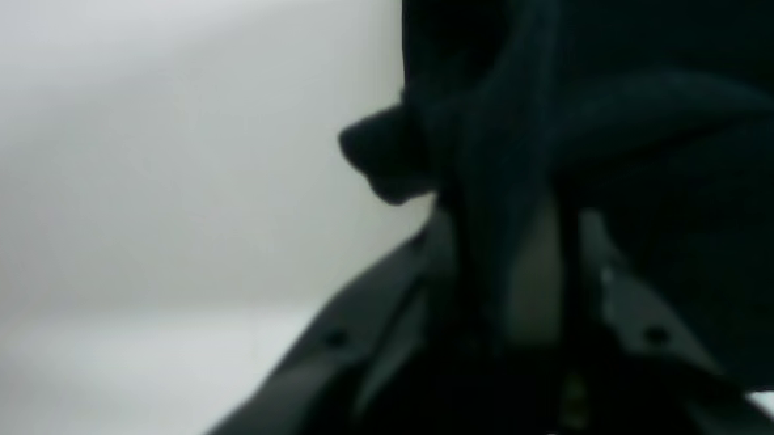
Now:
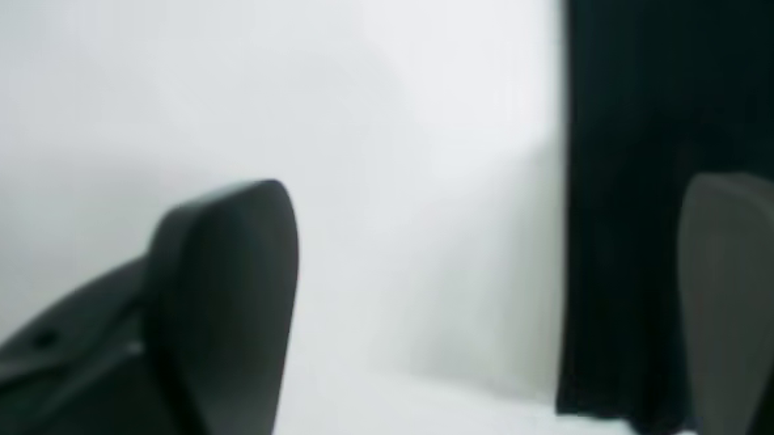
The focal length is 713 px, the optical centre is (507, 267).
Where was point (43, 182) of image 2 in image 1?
[55, 10]
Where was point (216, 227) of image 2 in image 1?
on the gripper
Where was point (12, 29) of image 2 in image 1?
out of view
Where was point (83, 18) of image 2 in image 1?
out of view
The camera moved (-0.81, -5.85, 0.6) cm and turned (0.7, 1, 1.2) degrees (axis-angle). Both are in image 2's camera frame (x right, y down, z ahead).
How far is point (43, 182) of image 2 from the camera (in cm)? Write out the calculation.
Match in image 1: (55, 10)
Lens distortion: small
Corrected for the turn = (55, 10) rotated by (-0.7, -1, -1.2) degrees = (34, 27)
Shift in y = 27 - 182 = -155 px
Pixels from centre = 27 - 267 = -240 px
Depth = (focal length * move down - pixels from centre * move ahead) / shift = (713 * (-5.85) - (-240) * 0.6) / (-155) = (-4171.05 - (-144)) / (-155) = -4027.05 / (-155) = 26.0 cm
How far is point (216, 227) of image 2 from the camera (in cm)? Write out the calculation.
Match in image 1: it moves with the camera, so can't triangulate
Estimated depth ≈ 8.8 cm
